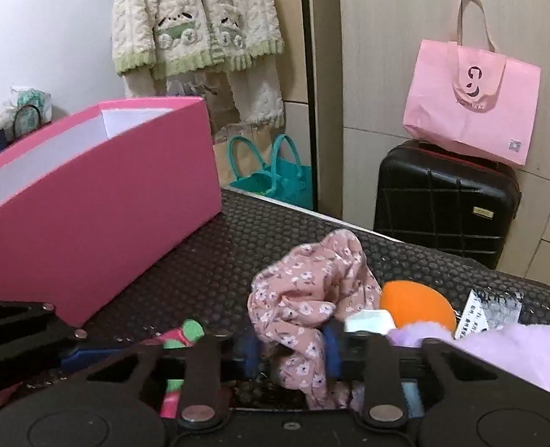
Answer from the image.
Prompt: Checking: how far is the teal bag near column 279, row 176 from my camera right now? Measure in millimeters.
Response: 1082 millimeters.

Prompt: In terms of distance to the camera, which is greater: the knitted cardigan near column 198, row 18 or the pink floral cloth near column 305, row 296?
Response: The knitted cardigan.

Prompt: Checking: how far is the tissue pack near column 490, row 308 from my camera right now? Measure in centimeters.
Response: 16.6 centimeters.

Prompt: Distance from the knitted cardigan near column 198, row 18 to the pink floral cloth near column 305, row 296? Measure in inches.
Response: 37.3 inches.

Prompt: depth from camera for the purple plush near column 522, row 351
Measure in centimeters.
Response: 10.6 centimeters.

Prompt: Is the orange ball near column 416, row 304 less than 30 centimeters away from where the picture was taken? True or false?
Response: True.

